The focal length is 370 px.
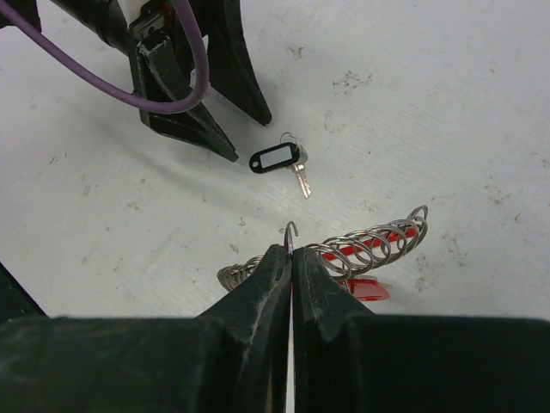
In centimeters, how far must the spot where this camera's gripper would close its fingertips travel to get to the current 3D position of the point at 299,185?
19.3

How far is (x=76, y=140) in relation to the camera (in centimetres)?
41.7

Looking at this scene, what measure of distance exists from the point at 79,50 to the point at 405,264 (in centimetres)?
44.2

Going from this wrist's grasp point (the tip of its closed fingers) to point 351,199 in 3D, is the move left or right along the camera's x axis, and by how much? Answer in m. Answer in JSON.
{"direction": "right", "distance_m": 0.061}

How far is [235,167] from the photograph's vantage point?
0.359 metres

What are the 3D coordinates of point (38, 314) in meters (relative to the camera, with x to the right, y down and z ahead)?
(-0.224, 0.102, 0.365)

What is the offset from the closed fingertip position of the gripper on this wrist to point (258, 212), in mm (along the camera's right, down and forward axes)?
(-21, -13, 191)

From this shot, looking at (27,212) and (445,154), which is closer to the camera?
(445,154)

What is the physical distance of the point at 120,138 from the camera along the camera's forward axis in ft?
1.321

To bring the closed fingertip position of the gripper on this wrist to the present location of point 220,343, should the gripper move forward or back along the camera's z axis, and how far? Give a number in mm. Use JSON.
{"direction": "back", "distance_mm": 107}

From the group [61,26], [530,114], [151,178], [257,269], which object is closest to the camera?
[257,269]

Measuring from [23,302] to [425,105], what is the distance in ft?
1.391

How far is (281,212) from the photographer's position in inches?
13.16

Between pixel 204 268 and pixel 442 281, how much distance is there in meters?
0.200

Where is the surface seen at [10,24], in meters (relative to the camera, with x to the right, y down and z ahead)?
(-0.191, -0.132, 0.281)

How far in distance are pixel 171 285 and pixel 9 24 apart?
0.765ft

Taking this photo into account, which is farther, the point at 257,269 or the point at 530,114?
the point at 530,114

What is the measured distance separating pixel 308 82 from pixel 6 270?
35.9 centimetres

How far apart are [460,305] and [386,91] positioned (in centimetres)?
19.9

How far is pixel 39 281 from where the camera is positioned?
1.232 feet

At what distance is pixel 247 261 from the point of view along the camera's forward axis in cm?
32.9

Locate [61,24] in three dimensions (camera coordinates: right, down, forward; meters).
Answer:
(-0.266, -0.228, 0.479)

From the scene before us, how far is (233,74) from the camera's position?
0.326 m

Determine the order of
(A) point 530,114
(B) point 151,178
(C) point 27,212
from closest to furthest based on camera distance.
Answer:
(A) point 530,114, (B) point 151,178, (C) point 27,212

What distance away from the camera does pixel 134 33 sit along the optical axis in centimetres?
25.3

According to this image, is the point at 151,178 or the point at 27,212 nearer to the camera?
the point at 151,178

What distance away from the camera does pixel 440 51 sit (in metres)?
0.343
